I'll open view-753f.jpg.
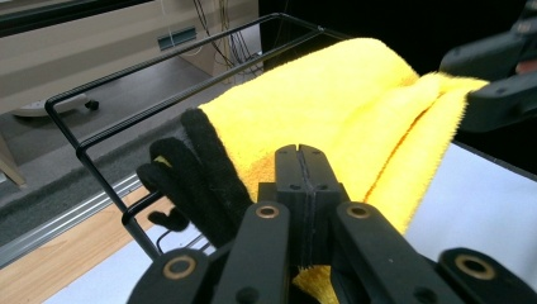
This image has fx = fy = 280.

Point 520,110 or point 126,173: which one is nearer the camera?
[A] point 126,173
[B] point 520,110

B

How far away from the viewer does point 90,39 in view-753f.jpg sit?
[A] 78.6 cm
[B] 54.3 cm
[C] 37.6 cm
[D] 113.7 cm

D

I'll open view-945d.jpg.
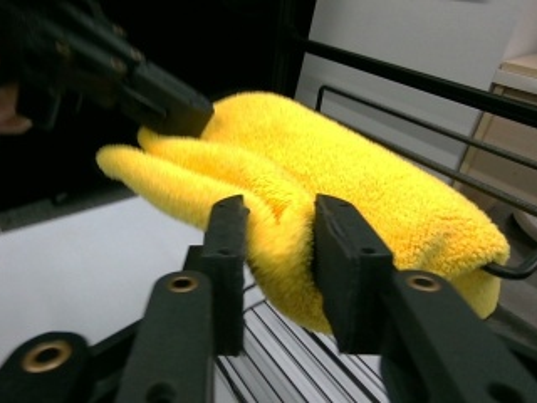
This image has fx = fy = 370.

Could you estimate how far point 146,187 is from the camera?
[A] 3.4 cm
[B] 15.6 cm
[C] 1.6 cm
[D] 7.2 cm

B

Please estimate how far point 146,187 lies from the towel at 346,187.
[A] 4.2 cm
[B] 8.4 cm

B

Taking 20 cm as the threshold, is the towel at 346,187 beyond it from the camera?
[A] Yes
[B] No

B

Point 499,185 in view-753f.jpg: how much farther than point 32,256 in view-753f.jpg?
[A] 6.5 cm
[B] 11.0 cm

A

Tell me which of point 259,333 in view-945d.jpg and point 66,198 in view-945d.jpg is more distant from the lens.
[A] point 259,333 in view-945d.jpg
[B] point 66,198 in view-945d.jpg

B

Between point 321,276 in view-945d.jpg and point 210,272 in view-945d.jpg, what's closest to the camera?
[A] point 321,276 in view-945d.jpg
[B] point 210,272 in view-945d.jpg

B

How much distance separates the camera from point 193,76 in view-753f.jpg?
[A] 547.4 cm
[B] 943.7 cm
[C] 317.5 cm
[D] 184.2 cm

D

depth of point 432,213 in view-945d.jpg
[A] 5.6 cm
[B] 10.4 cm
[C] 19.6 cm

B

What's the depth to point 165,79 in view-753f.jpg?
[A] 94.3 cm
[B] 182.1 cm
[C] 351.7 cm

B

